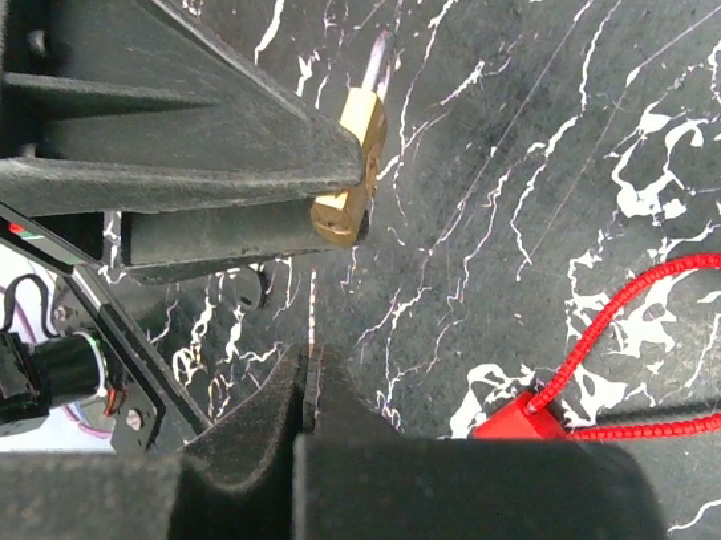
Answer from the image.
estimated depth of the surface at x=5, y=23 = 0.125 m.
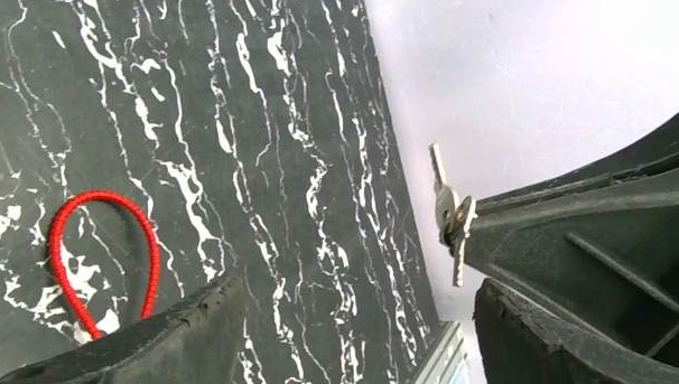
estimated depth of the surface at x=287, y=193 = 0.463 m.
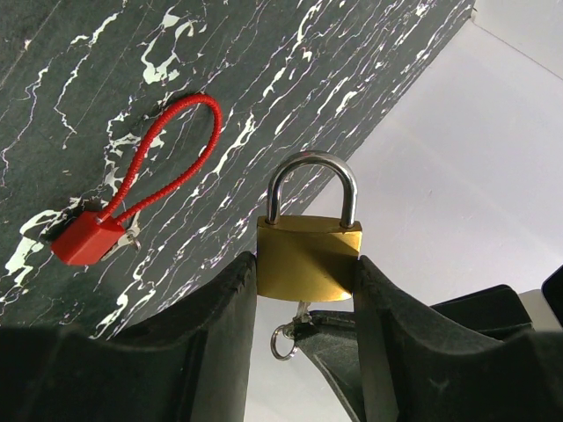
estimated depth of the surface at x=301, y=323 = 0.160 m.
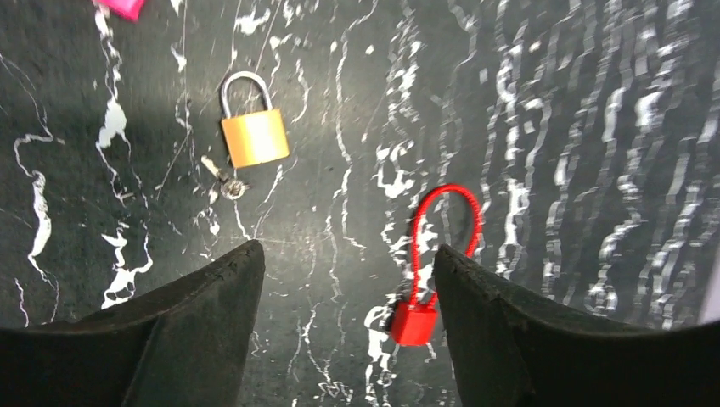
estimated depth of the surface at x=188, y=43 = 0.215 m.
